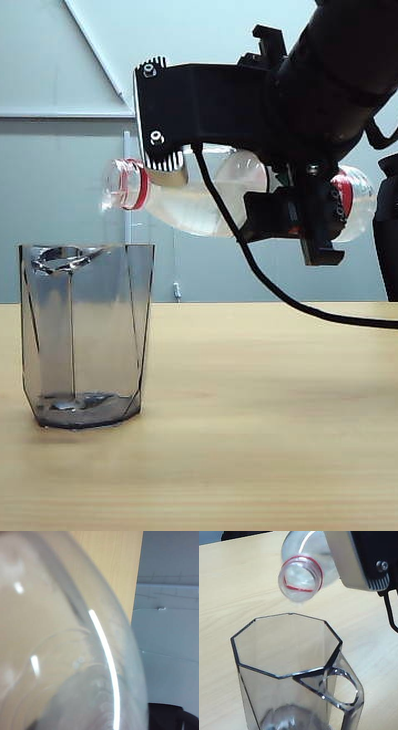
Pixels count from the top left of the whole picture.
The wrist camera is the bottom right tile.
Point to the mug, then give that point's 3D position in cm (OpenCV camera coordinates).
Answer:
(287, 681), at (-0.7, 3.2, 17.4)

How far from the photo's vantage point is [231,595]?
495mm

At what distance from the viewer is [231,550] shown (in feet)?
2.350

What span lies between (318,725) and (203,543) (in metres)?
1.918

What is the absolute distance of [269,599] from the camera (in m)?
0.483

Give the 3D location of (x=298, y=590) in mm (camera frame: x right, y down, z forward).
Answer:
(0, -30, 210)

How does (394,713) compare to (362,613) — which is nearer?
(394,713)

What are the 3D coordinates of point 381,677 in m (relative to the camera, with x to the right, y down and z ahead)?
(0.095, 0.054, 0.314)

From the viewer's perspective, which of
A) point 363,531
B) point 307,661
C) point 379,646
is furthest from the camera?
point 379,646

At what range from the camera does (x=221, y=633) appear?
0.397 m

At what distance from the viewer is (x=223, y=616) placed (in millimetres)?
435

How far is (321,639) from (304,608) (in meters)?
0.228

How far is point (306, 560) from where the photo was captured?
203 mm

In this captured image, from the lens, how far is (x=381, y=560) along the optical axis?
181 mm

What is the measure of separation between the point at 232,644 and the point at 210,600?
0.307 m

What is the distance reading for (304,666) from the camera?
0.256 m

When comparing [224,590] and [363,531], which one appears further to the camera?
[224,590]

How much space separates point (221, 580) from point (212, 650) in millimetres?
230
